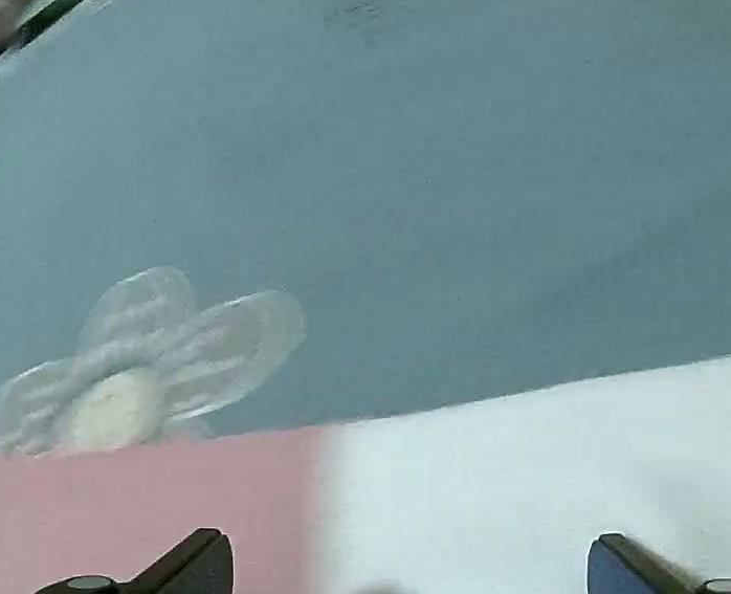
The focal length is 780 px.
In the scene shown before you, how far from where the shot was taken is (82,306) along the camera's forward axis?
0.34 meters

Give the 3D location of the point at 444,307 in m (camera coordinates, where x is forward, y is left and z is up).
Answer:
(0.230, -0.023, -0.003)

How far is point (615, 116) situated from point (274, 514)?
168 millimetres

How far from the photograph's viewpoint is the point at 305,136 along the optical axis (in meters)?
0.33

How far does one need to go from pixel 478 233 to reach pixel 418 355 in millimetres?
47

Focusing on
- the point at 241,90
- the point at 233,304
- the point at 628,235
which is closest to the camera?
the point at 628,235

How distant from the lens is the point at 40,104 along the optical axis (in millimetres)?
565

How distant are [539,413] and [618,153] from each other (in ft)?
0.33

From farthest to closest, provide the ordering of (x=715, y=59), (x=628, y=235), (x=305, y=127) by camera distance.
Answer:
1. (x=305, y=127)
2. (x=715, y=59)
3. (x=628, y=235)

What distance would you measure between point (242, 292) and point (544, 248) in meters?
0.11

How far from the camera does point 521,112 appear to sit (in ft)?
0.90

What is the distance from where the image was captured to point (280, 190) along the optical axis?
31.7cm

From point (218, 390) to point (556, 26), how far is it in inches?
7.68

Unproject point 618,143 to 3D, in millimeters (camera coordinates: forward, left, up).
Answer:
(240, -81, 51)

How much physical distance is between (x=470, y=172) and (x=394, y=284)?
51mm

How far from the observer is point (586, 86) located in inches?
10.49

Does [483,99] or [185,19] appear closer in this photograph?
[483,99]

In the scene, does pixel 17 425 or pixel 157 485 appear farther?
pixel 17 425

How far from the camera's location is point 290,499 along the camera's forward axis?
199mm

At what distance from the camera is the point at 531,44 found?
0.983ft

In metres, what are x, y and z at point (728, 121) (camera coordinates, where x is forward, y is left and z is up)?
(0.223, -0.113, 0.058)

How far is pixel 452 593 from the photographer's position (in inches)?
6.32
